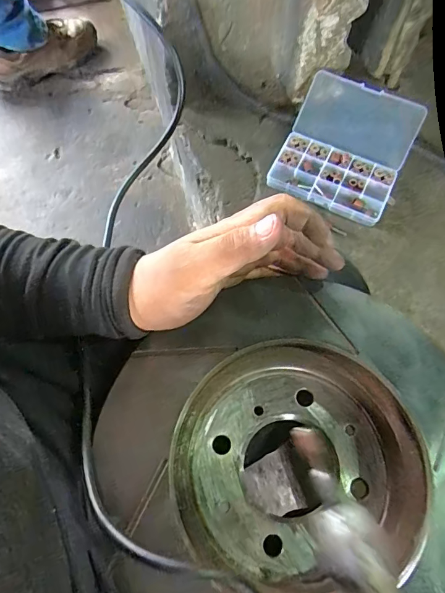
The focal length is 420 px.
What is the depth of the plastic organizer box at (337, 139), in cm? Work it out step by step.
Opposite edges: (373, 88), (319, 207)
Physical span: about 19.2 cm
Span in pixels = sqrt((373 - 319)^2 + (207 - 88)^2) = 131 px
Depth = focal length * physical span / span in pixels = 420 * 19.2 / 131 = 61.6 cm
